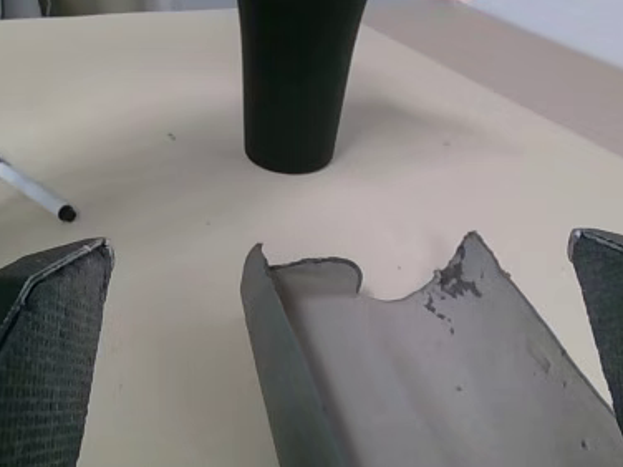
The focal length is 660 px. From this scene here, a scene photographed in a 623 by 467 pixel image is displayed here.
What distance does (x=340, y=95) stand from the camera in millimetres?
406

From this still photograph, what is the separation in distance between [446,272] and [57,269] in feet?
0.866

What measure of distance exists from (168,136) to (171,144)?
12 mm

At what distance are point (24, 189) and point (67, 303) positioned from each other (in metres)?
0.320

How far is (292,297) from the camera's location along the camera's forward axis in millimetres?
304

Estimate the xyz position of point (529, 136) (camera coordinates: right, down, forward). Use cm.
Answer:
(16.5, -7.4, 50.5)

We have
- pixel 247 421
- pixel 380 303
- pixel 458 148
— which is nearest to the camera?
pixel 247 421

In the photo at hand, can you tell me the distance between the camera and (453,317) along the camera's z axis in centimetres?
30.9

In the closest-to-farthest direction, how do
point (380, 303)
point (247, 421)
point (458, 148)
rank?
1. point (247, 421)
2. point (380, 303)
3. point (458, 148)

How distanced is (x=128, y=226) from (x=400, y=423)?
18.2cm

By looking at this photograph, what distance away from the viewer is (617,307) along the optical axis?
90mm

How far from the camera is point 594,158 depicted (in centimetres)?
48.4

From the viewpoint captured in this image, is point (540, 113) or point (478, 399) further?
point (540, 113)

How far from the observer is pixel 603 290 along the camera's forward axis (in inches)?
3.68

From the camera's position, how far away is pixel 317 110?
39.7 centimetres

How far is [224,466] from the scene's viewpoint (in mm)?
232

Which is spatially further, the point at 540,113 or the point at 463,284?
the point at 540,113

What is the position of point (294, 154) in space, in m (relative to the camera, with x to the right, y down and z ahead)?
(-0.011, -0.049, 0.410)

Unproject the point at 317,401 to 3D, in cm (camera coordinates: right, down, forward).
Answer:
(0.2, 5.5, 21.8)

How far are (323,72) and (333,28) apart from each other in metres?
0.028

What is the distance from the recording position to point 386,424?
0.834ft

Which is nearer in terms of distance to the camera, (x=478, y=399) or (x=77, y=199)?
(x=478, y=399)

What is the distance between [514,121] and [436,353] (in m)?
0.297
